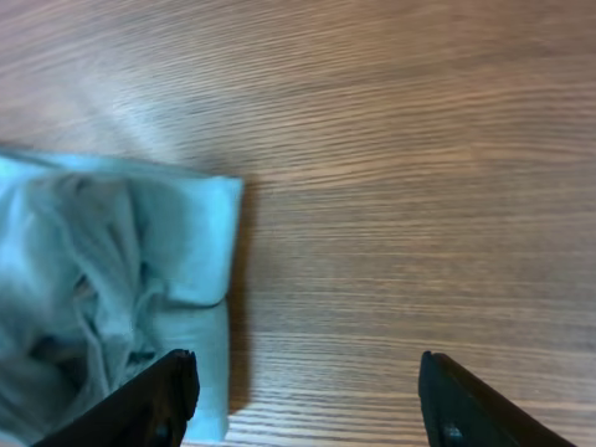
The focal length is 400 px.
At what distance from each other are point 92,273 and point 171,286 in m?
0.044

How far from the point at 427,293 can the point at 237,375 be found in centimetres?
12.7

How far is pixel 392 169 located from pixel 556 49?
91 mm

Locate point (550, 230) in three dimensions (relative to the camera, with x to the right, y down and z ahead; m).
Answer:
(0.120, 0.003, 0.188)

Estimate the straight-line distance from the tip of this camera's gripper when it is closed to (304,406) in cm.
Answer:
16.2

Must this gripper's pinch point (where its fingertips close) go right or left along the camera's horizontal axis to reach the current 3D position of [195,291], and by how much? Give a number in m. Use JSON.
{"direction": "left", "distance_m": 0.062}

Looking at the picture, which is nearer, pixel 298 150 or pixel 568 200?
pixel 568 200

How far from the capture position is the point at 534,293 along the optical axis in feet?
0.634

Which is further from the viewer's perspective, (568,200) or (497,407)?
(568,200)

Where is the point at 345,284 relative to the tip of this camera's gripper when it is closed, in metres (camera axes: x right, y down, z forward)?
(0.024, -0.001, 0.127)

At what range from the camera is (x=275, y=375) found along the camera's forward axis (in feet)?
0.794

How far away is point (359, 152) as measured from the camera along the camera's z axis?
212 millimetres

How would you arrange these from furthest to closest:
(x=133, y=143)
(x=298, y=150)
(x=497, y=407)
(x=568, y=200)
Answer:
(x=133, y=143)
(x=298, y=150)
(x=568, y=200)
(x=497, y=407)

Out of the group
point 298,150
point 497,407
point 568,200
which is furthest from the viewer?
point 298,150

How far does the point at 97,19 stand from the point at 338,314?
23.4 cm

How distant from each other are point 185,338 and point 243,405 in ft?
0.194

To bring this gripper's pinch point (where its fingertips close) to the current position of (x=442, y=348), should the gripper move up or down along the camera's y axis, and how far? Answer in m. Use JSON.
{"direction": "down", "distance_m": 0.031}

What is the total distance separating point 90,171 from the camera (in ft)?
0.865

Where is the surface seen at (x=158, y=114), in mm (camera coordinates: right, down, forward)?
(-85, -66, 247)

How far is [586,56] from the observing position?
0.577 feet

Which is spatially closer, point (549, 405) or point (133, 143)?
point (549, 405)

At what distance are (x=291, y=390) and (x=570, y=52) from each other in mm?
227

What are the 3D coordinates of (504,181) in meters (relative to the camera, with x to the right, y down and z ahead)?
(0.100, -0.020, 0.192)

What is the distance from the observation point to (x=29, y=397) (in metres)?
0.230

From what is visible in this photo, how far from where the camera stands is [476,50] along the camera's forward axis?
189mm

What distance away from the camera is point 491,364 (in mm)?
203

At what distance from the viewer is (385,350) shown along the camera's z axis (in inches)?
8.64
